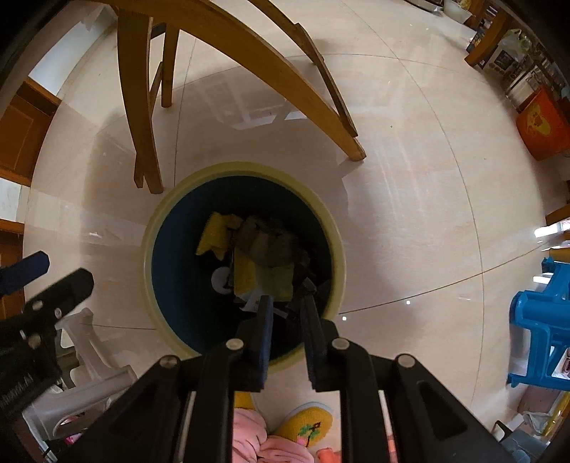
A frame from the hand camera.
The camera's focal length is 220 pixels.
> how much further back is point (366, 121) compared to point (296, 191)
A. 25.0 centimeters
B. 13.5 centimeters
A.
> How much distance separates the camera from point (180, 121)?
A. 51.5 centimeters
B. 26.9 centimeters
C. 14.1 centimeters
A.
> Depth estimate for point (267, 264), please.
A. 16.3 centimeters
B. 33.7 centimeters
C. 69.6 centimeters
B.
> How far does the camera sit from point (203, 108)?
A. 102.0 centimeters
B. 51.3 centimeters
C. 25.8 centimeters
B.
> does point (280, 134) sit closer to the lens than point (272, 204) does
A. No
B. Yes
A.
